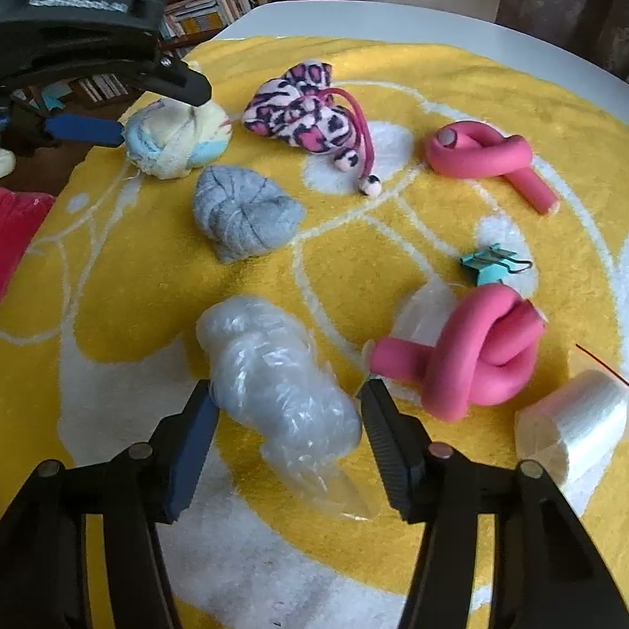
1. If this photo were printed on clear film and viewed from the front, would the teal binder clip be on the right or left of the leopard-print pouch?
Right
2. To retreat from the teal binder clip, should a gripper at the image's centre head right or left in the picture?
Left
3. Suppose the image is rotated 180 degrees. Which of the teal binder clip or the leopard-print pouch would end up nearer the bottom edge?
The leopard-print pouch
